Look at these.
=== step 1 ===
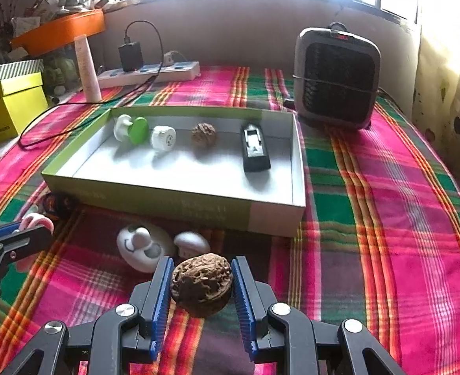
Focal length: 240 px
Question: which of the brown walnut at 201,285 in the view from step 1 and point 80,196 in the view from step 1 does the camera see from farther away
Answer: Point 80,196 in the view from step 1

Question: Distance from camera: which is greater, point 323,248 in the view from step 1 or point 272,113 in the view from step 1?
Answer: Point 272,113 in the view from step 1

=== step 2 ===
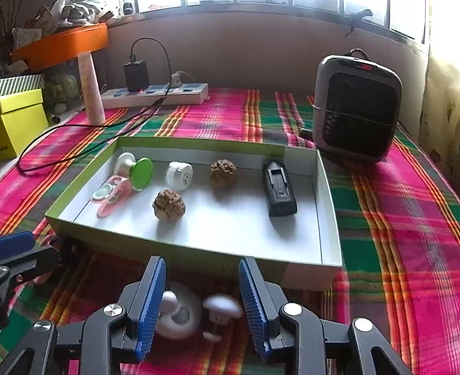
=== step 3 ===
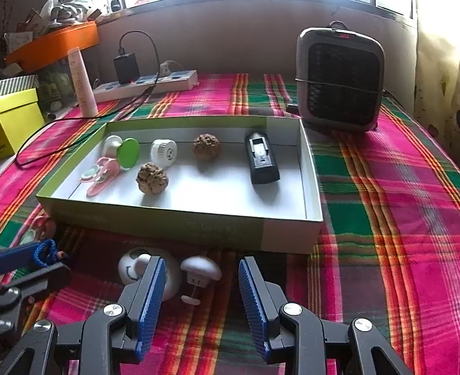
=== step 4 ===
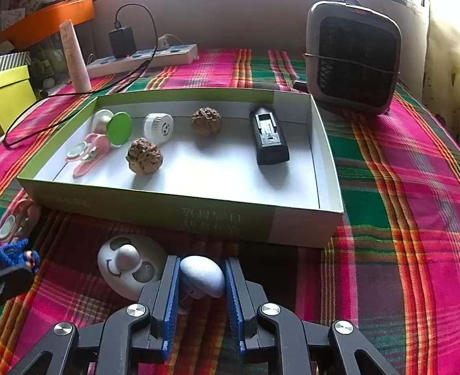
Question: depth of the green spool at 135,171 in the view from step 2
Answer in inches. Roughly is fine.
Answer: 9 inches

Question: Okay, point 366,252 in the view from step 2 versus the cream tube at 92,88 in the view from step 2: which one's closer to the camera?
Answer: Point 366,252 in the view from step 2

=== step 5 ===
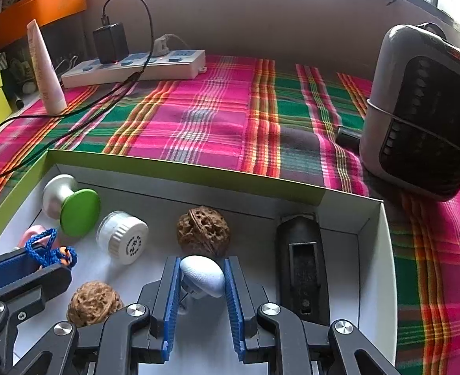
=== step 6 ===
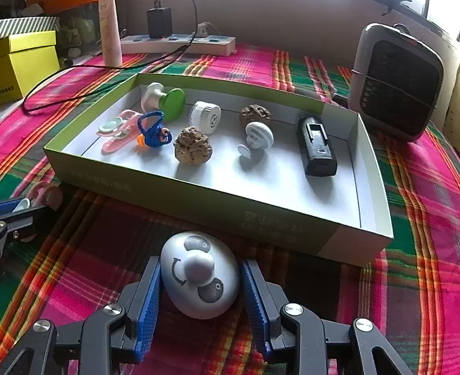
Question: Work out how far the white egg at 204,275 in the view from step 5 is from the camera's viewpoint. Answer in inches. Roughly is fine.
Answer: 4 inches

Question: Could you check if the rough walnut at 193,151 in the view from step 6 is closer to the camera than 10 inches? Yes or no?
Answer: Yes

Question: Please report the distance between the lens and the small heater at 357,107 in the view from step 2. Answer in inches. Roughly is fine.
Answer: 10 inches

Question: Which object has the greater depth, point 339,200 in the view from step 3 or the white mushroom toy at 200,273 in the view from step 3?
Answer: Point 339,200 in the view from step 3

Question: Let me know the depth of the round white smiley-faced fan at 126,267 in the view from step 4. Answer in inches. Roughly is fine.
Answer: 4 inches

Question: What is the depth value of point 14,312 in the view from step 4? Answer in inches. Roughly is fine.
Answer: 4 inches

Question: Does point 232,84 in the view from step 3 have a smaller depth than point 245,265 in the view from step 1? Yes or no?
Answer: No

